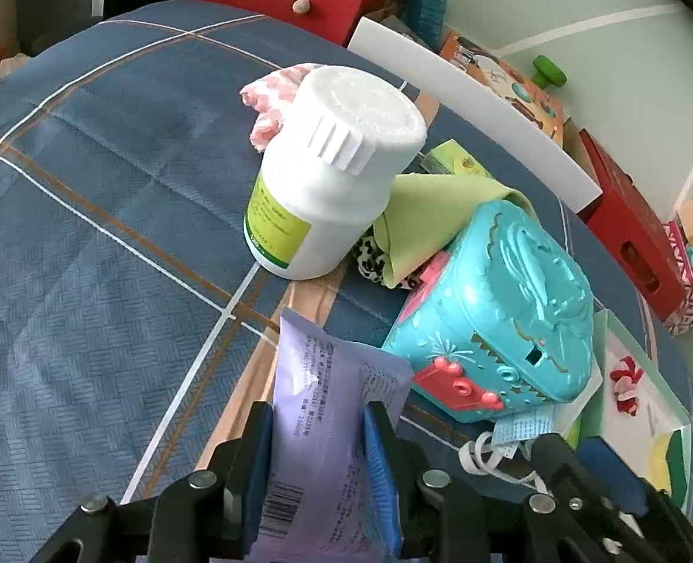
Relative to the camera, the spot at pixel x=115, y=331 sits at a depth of 5.4 in.
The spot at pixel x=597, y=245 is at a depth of 15.9 in.
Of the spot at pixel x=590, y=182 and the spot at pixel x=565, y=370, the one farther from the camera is the spot at pixel x=590, y=182.
